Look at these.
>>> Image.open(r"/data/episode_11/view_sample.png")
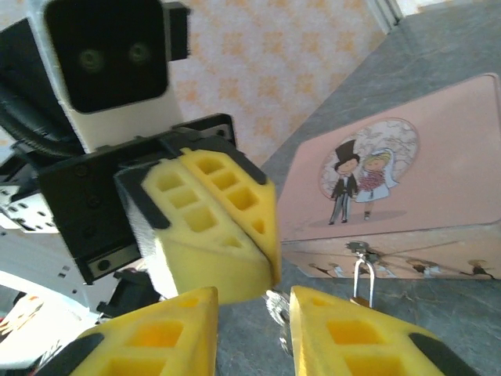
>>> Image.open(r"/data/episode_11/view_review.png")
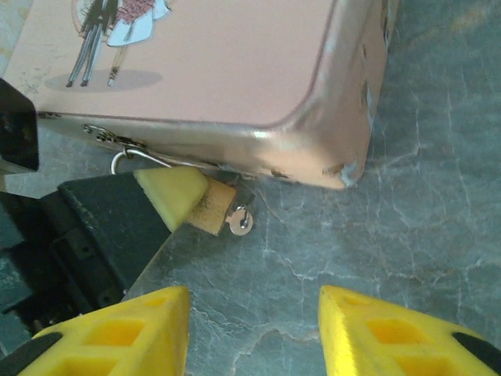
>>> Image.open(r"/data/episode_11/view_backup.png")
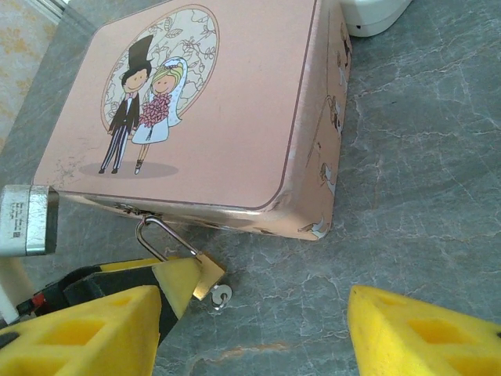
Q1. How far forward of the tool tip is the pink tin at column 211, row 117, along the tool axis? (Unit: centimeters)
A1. Close to 11.7 cm.

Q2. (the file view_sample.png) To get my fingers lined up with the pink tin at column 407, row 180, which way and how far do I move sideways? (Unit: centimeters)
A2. I'd say 14.1 cm to the right.

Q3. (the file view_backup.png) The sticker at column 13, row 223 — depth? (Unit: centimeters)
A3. 16.8 cm from the camera.

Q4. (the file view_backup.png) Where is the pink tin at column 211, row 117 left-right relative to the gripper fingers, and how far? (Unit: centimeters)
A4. Should be 2.6 cm to the left.

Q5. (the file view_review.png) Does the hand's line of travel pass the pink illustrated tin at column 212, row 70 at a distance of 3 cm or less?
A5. No.

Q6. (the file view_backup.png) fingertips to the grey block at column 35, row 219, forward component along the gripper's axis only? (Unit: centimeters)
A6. About 7.8 cm, forward only.

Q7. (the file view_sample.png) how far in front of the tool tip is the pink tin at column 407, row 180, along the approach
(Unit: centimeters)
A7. That'd be 18.5 cm.

